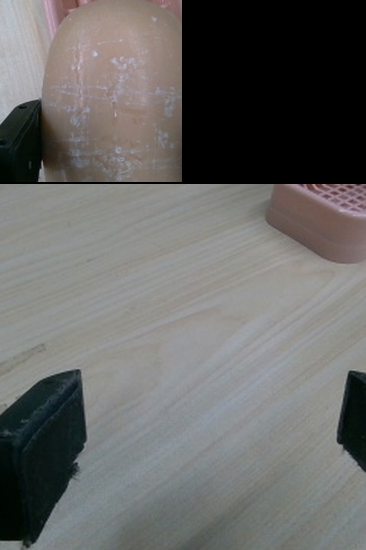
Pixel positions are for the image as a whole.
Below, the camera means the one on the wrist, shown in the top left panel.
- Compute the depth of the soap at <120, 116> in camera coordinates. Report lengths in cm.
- ~7.6 centimeters
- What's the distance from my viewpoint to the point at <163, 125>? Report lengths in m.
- ~0.078 meters
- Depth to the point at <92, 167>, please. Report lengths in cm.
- ~7.9 centimeters
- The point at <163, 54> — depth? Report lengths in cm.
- ~7.8 centimeters
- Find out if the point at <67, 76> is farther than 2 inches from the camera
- yes
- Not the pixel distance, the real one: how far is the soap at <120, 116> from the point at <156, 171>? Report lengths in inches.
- ~0.9 inches
